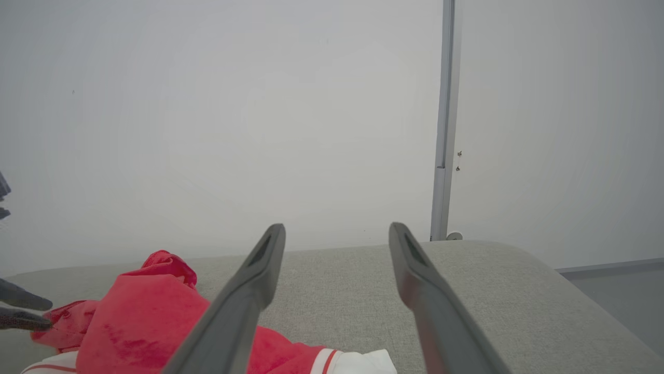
- closer one? the surface at [473, 209] / the surface at [258, 190]
- The surface at [258, 190].
- What distance is the surface at [390, 49] from the camera at? Use meters.
- 0.518 meters.
- Q: distance between the surface at [488, 139] and the surface at [473, 175]? Use meters.
- 0.096 meters.
- The surface at [404, 151] to the surface at [258, 190], how far? Use meters.
- 0.349 meters.
